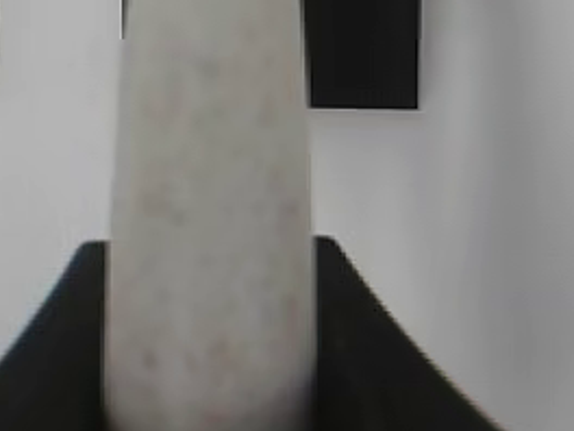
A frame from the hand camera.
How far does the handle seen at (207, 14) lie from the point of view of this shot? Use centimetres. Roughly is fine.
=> Close to 9 cm.
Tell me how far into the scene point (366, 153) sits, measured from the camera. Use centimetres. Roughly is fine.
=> The depth is 29 cm.
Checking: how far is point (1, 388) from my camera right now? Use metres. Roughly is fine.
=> Close to 0.09 m.
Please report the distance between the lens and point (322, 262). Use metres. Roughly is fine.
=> Somewhere near 0.11 m.
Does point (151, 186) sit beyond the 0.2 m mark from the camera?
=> No.
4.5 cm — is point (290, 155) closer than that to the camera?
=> No.
